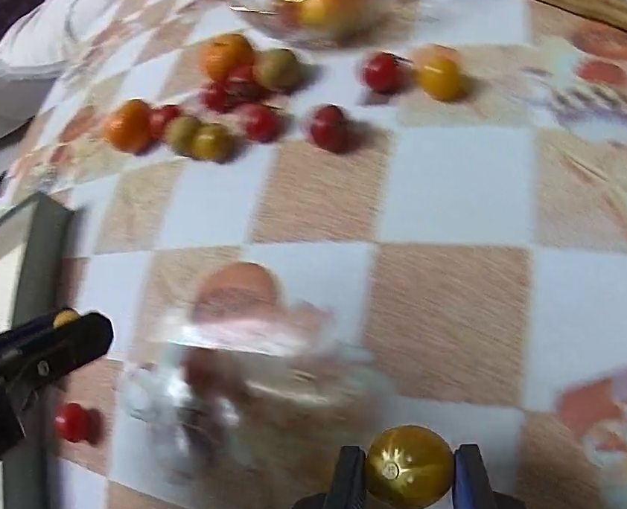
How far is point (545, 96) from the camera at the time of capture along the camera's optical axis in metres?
0.194

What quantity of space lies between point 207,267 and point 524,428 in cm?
16.6

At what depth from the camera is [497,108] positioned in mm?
201

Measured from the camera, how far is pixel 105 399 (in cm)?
22.8

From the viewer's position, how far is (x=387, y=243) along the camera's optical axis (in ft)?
0.631

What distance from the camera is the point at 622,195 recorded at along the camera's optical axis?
0.158 meters

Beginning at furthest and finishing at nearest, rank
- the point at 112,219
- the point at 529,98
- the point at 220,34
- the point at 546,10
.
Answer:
the point at 220,34, the point at 112,219, the point at 546,10, the point at 529,98

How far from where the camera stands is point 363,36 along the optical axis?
0.263 metres

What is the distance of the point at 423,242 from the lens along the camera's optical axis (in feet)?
0.609

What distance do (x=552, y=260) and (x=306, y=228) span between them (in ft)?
0.359

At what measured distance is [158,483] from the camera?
0.632 feet

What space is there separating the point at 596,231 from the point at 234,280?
16.3 centimetres

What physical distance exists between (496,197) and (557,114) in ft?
0.186

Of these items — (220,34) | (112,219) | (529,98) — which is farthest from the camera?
(220,34)

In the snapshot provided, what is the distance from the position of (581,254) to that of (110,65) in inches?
17.98

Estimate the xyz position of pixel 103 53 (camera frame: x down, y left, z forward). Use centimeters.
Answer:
(-23.5, 24.5, 44.6)

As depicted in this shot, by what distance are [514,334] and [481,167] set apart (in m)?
0.077

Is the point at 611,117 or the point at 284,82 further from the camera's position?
the point at 284,82

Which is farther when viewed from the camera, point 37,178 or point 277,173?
point 37,178

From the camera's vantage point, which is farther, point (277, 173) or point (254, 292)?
point (277, 173)

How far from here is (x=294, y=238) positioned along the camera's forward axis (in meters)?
0.214

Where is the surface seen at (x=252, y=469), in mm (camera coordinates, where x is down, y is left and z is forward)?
(87, 28, 175)

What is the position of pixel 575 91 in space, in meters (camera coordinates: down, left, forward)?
(-0.086, -0.121, 0.188)
